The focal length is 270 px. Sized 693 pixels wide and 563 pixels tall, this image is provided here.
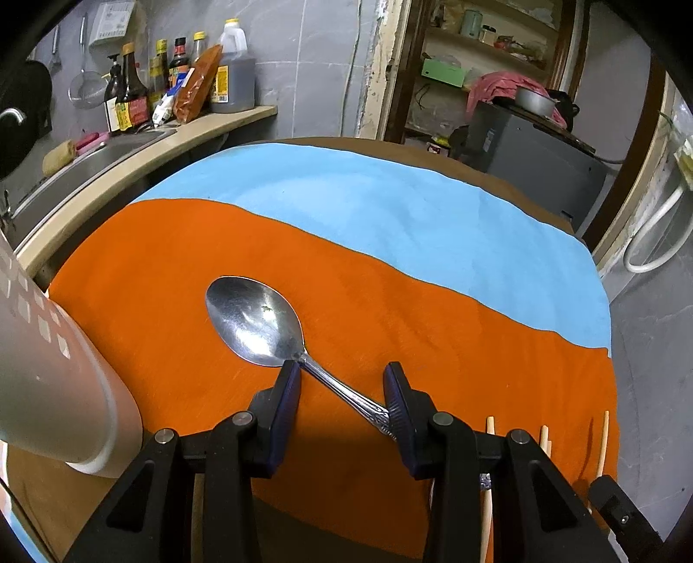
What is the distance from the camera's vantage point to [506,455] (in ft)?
0.20

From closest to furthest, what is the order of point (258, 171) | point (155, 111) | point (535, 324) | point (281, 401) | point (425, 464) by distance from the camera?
point (425, 464), point (281, 401), point (535, 324), point (258, 171), point (155, 111)

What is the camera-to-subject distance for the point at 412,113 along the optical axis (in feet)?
4.60

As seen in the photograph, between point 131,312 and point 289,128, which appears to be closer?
point 131,312

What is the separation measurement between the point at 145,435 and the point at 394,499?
0.397 ft

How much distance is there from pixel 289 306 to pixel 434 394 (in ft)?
0.28

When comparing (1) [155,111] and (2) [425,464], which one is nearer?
(2) [425,464]

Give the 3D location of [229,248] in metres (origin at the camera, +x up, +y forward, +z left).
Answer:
(0.034, 0.158, 0.072)

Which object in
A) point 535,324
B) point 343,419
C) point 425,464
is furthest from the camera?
point 535,324

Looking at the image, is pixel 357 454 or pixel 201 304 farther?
pixel 201 304

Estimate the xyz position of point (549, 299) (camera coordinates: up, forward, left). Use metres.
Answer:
(0.002, 0.172, -0.172)

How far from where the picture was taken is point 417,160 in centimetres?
26.4

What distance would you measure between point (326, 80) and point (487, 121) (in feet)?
2.46

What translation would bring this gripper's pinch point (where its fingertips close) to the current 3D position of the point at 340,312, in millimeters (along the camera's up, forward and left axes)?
(29, 14, 0)

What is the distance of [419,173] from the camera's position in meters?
0.24

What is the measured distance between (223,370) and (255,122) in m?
0.67

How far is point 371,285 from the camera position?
0.523 ft

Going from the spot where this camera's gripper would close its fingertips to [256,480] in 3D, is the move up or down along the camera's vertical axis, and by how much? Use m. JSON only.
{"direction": "down", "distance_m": 0.040}

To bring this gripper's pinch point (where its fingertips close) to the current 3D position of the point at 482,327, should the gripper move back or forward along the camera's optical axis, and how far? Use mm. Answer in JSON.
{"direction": "forward", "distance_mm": 22}

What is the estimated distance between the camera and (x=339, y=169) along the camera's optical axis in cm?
23.2

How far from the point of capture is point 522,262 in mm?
190

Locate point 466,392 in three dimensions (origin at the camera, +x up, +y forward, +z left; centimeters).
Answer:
(-4.8, 12.6, -6.7)

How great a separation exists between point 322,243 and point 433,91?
179.6 centimetres

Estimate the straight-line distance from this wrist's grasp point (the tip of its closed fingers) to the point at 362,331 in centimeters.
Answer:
2.4

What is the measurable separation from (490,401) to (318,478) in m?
0.10

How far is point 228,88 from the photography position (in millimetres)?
397

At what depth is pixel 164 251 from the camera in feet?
0.50
